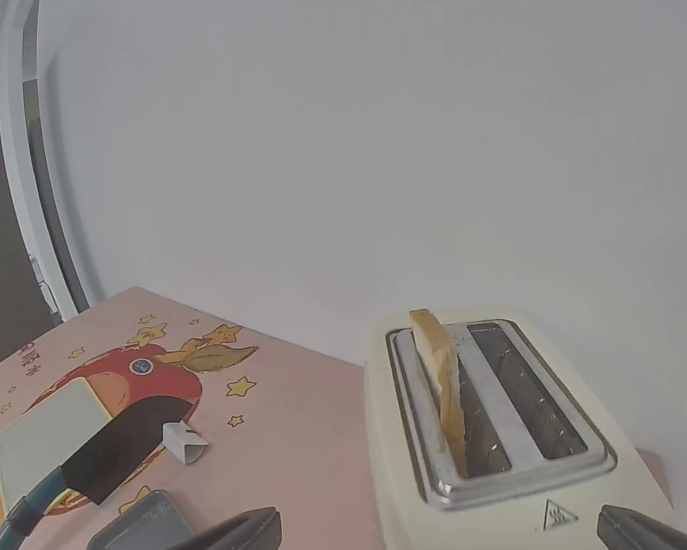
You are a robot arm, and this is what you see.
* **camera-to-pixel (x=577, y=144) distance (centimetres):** 22
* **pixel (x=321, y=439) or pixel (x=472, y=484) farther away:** pixel (x=321, y=439)
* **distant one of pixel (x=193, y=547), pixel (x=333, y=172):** pixel (x=333, y=172)
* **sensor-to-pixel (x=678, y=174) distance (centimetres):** 17
